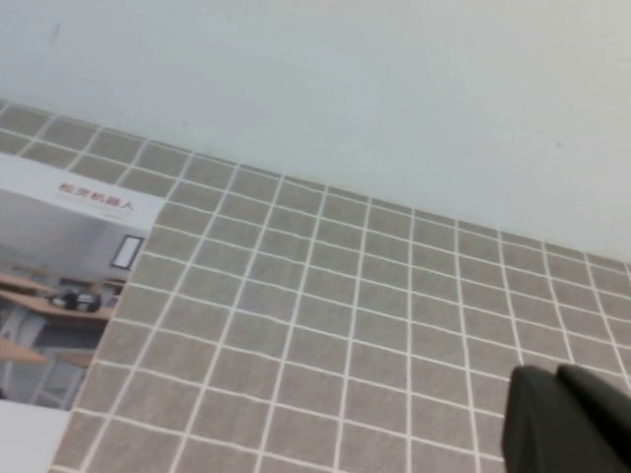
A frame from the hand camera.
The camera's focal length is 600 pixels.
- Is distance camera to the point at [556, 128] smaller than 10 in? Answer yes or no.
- no
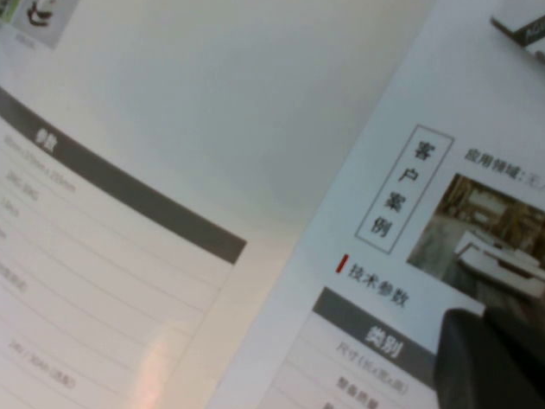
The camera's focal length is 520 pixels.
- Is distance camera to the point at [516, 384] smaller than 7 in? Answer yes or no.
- yes
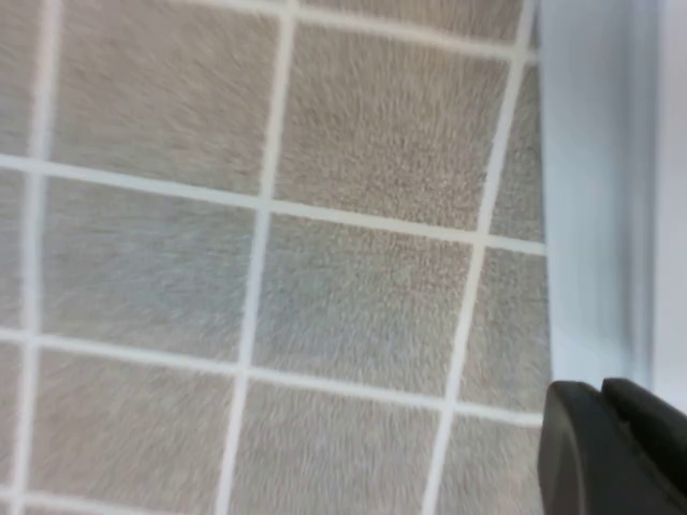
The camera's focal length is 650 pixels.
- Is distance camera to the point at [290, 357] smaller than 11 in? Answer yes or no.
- yes
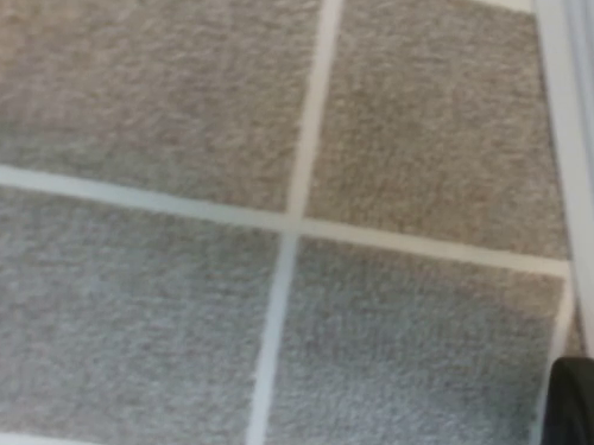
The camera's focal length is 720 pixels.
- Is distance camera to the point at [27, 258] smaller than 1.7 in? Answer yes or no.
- no
